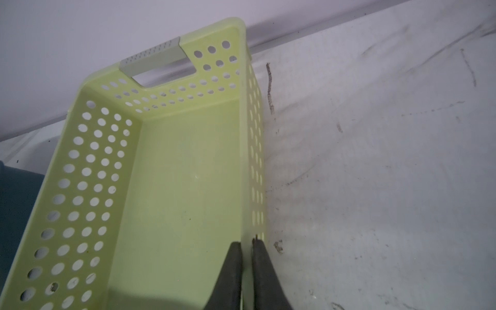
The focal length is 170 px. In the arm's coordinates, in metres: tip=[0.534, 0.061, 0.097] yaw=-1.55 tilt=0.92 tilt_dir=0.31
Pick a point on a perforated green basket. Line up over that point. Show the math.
Perforated green basket: pixel (150, 195)
Where the gripper would land: (271, 240)
Offset right in the picture ≈ -0.149 m
Offset up in the picture ≈ 0.046 m
Picture right, in the arm's axes = (cos(yaw), sin(yaw)) = (cos(-1.55), sin(-1.55)) = (0.021, -1.000)
Picture up, in the arm's axes = (-sin(yaw), cos(yaw)) = (1.000, 0.021)
Move = offset right * picture right + offset up * picture up = -0.149 * (0.021, -1.000) + 0.046 * (1.000, 0.021) = (0.043, 0.150) m
New position = tip + move = (0.534, 0.061) + (0.043, 0.150) = (0.577, 0.211) m
Length of the move = sqrt(0.043^2 + 0.150^2) = 0.156 m
Lined up already (within 0.02 m)? 0.156 >= 0.02, so no
